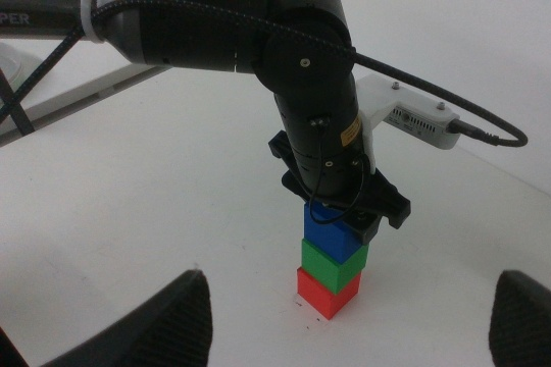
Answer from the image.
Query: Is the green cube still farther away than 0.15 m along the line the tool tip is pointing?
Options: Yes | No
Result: Yes
